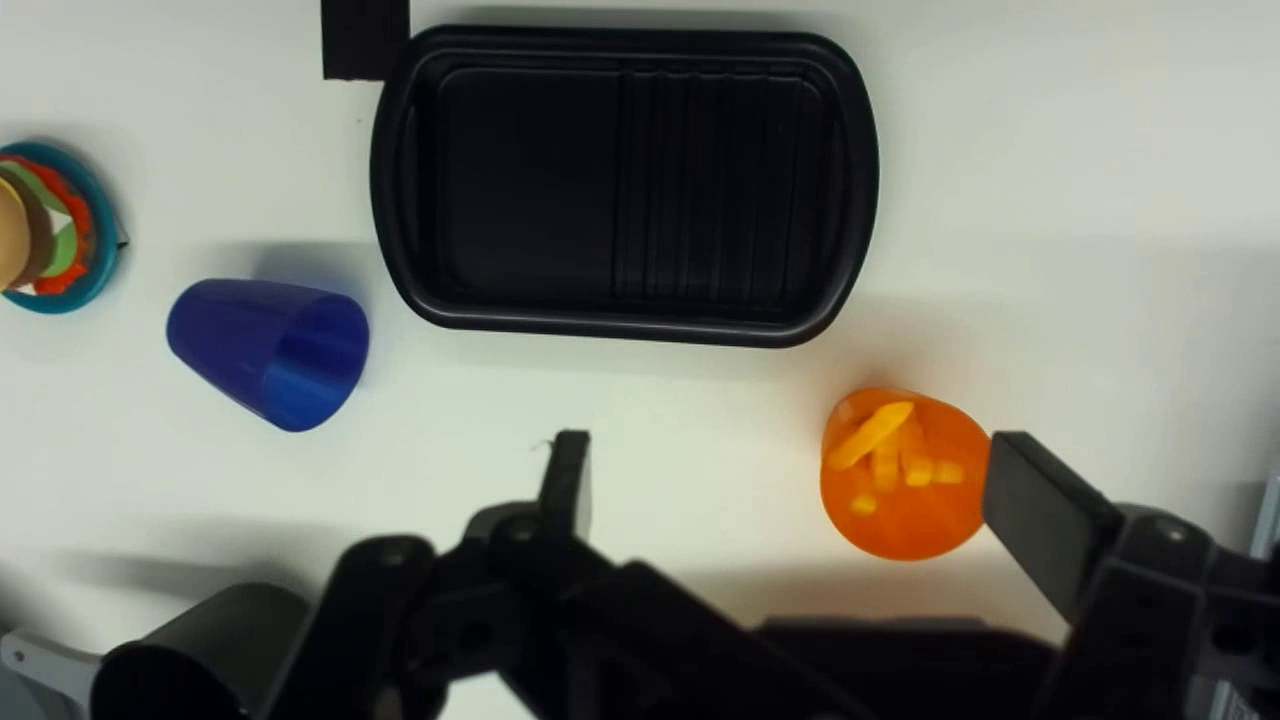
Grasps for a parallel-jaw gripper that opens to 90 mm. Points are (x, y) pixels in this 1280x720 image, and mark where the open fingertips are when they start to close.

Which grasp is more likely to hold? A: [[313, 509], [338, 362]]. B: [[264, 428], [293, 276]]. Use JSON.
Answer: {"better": "B", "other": "misses"}

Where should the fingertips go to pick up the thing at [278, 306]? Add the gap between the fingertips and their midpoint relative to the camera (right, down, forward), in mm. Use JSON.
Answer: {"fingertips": [[242, 259], [245, 423]], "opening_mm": 89, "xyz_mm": [-212, -10, 390]}

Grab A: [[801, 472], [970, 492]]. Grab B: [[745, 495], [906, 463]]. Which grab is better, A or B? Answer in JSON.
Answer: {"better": "A", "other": "finger_hits_object"}

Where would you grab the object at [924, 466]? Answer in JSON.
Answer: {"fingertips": [[804, 461], [969, 490]]}

